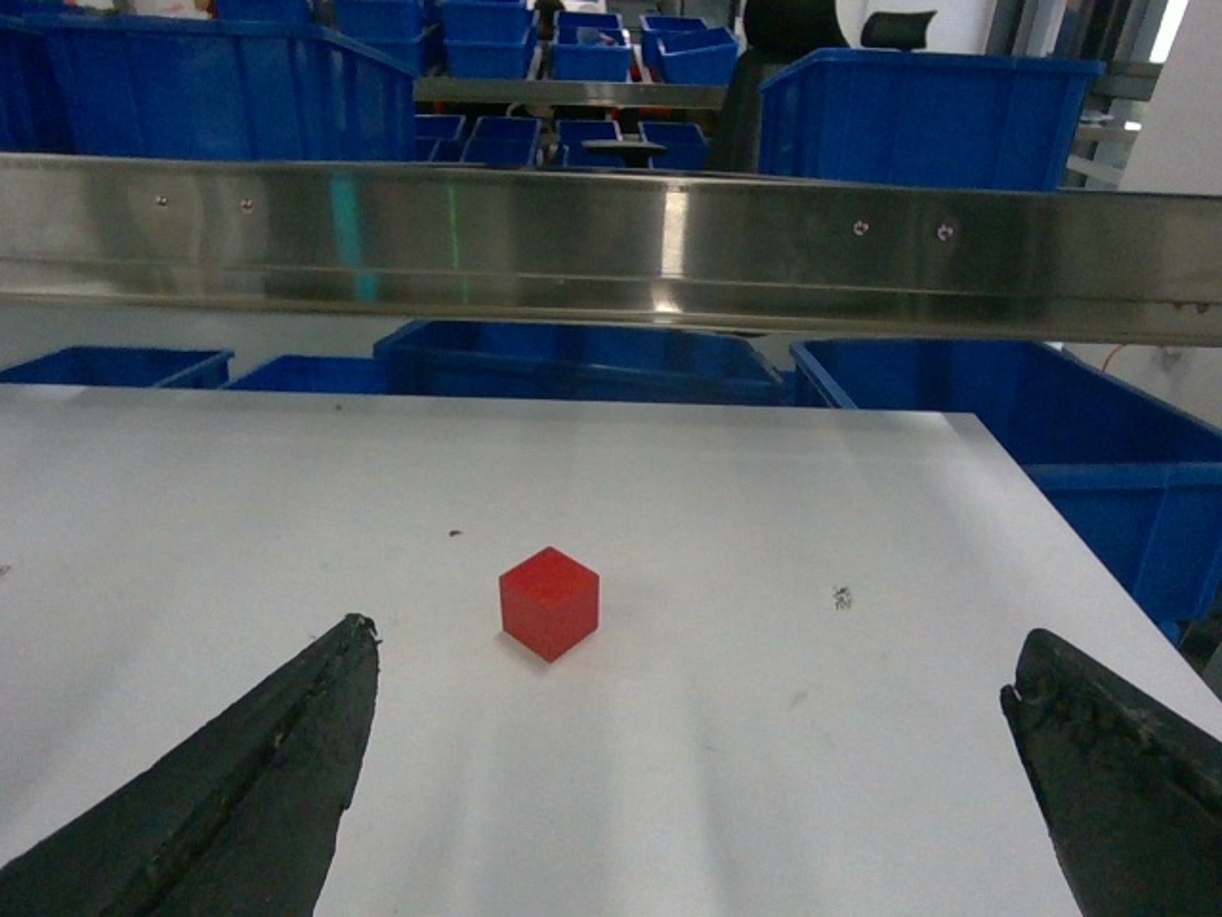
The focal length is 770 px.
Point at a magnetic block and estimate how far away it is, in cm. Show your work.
Location: (550, 602)
Edge pixels: (508, 633), (592, 570)
Span in the image = sqrt((592 - 508)^2 + (633 - 570)^2) = 105 px
Physical span: about 5.3 cm
Distance = focal length * physical span / span in the image = 770 * 5.3 / 105 = 38.9 cm
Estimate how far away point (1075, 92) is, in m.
0.91
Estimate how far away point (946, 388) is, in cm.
109.8
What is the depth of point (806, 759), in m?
0.33
